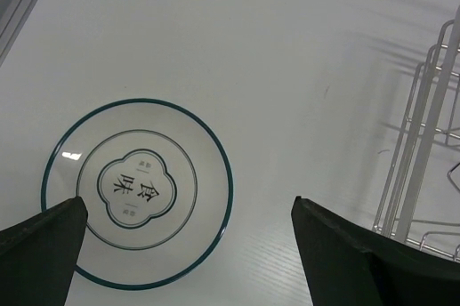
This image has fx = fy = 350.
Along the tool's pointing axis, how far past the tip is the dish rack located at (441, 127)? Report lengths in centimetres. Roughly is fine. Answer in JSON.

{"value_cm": 17}

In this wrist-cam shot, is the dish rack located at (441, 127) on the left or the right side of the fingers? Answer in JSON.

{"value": "right"}

